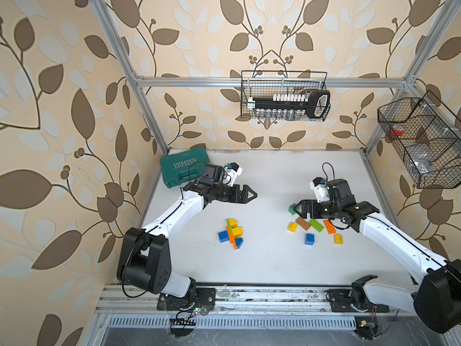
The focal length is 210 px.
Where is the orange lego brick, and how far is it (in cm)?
(232, 238), 87.4 cm
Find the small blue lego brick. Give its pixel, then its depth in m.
(224, 236), 0.882 m
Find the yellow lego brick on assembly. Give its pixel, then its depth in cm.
(237, 231), 89.6 cm
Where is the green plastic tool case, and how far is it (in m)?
(178, 169), 1.089 m
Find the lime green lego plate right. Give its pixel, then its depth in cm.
(315, 224), 93.4 cm
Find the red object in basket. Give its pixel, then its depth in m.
(398, 129), 0.887 m
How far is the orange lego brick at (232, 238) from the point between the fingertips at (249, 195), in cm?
19.8
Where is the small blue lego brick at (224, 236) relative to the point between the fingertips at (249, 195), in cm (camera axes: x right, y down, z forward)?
-10.5, 17.5, 4.3
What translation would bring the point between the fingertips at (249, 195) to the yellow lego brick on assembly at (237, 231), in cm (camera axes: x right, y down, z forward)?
-4.9, 16.0, 5.7
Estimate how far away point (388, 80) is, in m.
0.929
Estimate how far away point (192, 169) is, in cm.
108.1
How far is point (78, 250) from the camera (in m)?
0.658
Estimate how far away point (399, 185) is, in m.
1.015
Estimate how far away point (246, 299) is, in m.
0.767
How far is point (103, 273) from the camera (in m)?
0.769
